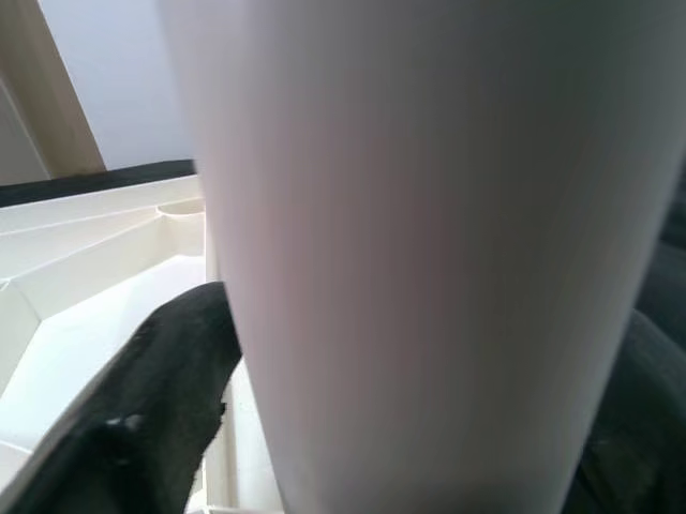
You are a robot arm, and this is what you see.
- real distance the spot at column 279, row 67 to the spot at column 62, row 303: 26.4 cm
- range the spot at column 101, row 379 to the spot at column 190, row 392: 1.2 cm
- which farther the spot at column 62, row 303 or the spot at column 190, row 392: the spot at column 62, row 303
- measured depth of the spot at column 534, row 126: 4.0 cm
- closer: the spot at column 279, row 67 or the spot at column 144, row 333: the spot at column 279, row 67
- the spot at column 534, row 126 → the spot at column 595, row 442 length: 5.0 cm
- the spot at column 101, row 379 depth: 5.9 cm
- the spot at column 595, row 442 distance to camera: 6.3 cm
